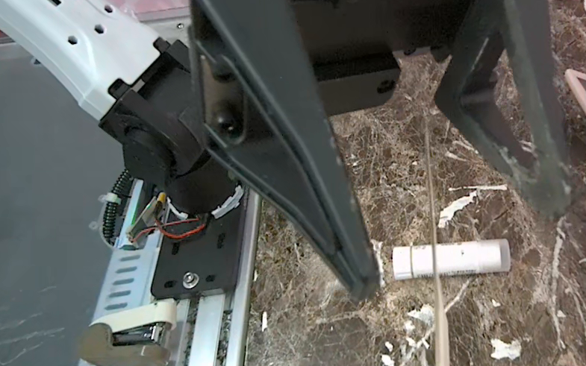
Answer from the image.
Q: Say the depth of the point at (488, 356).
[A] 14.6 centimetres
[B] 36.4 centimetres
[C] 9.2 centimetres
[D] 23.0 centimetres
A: B
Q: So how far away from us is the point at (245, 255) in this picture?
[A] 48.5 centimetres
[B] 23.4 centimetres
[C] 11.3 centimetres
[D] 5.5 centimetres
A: A
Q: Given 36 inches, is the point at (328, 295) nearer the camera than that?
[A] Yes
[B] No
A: A
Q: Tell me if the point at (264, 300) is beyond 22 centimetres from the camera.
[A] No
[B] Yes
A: B
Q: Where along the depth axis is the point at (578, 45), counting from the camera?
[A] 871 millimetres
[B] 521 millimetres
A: B
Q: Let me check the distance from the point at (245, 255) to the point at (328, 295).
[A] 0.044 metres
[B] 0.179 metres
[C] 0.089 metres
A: C
